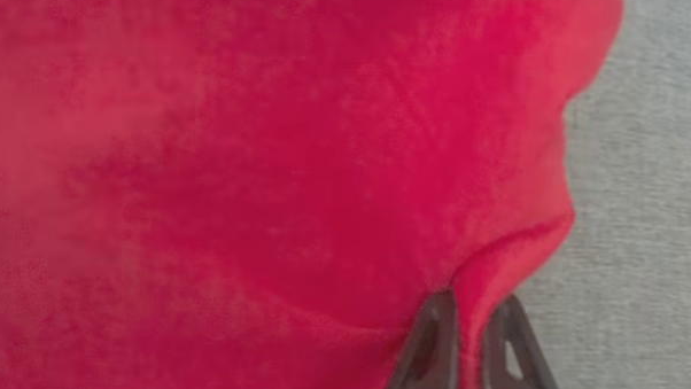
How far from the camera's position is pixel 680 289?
0.111 m

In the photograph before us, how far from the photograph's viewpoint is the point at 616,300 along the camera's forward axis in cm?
10.9

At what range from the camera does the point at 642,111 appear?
0.123m

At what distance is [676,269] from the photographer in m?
0.113

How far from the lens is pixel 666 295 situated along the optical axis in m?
0.111

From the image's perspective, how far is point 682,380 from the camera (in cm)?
10.5

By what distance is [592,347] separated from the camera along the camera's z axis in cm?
10.6
